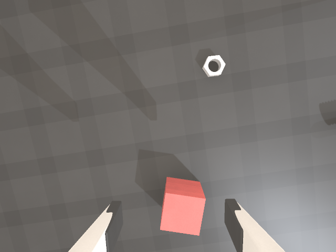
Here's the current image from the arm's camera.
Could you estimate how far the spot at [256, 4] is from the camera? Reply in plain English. The range from the camera to the spot at [256, 4] is 162 millimeters.
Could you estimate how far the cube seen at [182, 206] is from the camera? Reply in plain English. The range from the camera to the cube seen at [182, 206] is 153 millimeters.
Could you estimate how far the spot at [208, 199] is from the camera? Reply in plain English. The range from the camera to the spot at [208, 199] is 186 millimeters.
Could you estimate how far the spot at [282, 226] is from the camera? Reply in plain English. The range from the camera to the spot at [282, 226] is 187 millimeters.
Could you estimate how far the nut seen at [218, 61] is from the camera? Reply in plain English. The range from the camera to the nut seen at [218, 61] is 164 millimeters.
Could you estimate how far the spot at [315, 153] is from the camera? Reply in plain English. The range from the camera to the spot at [315, 153] is 177 millimeters.
